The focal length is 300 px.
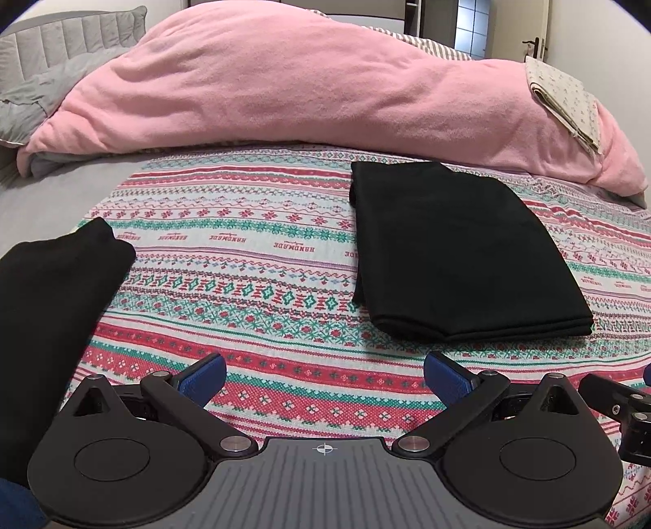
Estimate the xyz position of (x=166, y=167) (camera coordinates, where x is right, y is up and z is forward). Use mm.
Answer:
(-280, 198, 451)

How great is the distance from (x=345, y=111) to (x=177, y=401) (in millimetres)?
482

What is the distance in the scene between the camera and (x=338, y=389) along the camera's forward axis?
0.187 meters

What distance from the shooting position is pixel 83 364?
0.597ft

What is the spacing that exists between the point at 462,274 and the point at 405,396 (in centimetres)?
11.2

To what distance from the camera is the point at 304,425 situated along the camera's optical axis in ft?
0.552

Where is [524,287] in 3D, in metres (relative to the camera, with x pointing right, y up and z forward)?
(0.171, -0.006, 0.223)

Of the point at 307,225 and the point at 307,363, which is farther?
the point at 307,225

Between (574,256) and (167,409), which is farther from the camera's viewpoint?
(574,256)

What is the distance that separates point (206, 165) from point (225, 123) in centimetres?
8.9

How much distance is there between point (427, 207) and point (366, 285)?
0.156 metres

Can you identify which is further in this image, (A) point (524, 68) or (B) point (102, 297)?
(A) point (524, 68)

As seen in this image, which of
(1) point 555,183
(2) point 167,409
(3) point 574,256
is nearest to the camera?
(2) point 167,409

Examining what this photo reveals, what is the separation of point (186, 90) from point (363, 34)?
0.358 m

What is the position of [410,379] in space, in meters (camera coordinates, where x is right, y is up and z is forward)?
(0.056, -0.066, 0.191)

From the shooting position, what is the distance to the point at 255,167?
424 mm

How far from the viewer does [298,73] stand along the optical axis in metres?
0.426

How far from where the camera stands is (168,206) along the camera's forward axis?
35.0 cm

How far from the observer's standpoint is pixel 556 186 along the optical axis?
1.430 ft

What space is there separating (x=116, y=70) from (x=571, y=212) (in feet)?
3.469

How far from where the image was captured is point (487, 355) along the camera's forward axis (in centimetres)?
20.1

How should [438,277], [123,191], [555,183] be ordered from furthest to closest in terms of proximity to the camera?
[555,183]
[123,191]
[438,277]

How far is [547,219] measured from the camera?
13.92 inches
